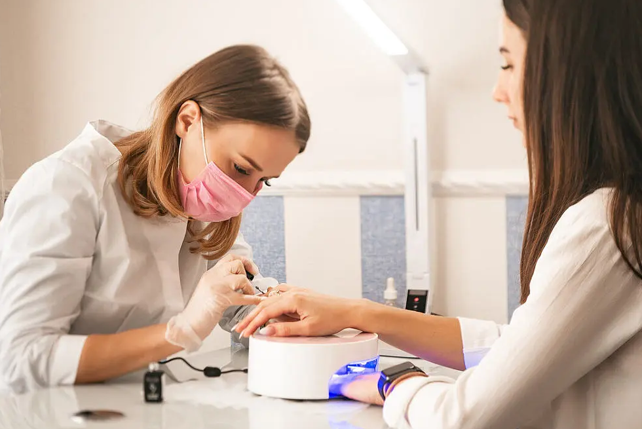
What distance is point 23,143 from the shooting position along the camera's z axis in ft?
9.66

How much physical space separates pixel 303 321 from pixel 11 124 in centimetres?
204

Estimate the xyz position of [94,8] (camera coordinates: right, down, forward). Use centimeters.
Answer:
(-78, -71, 282)

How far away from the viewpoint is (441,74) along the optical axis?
7.51 feet

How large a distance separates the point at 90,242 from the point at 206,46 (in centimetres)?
139

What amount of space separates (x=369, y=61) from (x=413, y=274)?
63cm

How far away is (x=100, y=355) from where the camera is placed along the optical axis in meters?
1.29

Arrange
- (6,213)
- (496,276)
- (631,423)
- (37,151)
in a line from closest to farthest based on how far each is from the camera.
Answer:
(631,423) < (6,213) < (496,276) < (37,151)

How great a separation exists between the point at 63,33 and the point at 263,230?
1050 mm

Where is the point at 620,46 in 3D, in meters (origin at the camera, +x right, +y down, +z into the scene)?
(0.39, -0.22, 1.06)

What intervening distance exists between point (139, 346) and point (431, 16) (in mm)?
1385

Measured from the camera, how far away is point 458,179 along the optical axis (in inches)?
89.7

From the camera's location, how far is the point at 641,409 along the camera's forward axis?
104 cm

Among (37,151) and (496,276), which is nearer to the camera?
(496,276)

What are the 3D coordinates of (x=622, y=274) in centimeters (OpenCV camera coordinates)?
(37, 7, 101)

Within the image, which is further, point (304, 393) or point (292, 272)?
point (292, 272)

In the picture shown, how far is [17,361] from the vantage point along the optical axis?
1271mm

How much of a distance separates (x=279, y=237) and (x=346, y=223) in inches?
9.0

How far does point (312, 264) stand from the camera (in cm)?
250

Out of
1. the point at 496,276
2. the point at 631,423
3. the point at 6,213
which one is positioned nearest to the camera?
the point at 631,423

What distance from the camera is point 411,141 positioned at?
226 cm

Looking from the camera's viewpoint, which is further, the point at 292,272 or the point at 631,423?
the point at 292,272

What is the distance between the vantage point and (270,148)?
1436 millimetres
